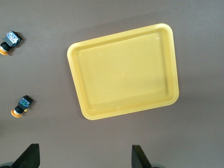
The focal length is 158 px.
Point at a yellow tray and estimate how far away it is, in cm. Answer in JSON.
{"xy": [125, 70], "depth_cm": 53.3}
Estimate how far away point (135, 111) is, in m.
0.540
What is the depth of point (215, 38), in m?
0.499
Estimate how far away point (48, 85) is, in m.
0.556
